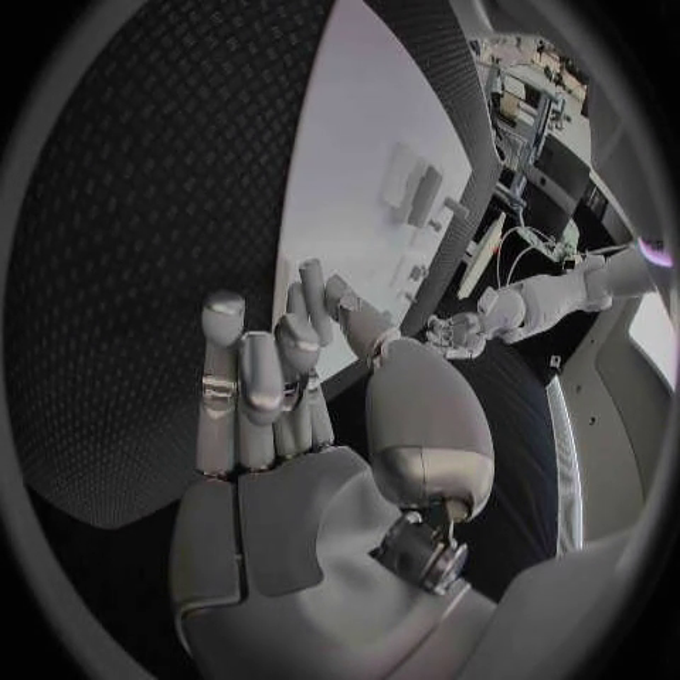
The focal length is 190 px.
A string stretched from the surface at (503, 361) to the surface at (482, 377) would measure 0.297 metres.
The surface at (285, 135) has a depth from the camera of 0.096 metres.
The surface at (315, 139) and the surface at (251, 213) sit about 0.062 metres from each other.
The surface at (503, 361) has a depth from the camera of 1.358 metres.
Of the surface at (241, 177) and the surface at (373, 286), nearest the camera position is the surface at (241, 177).
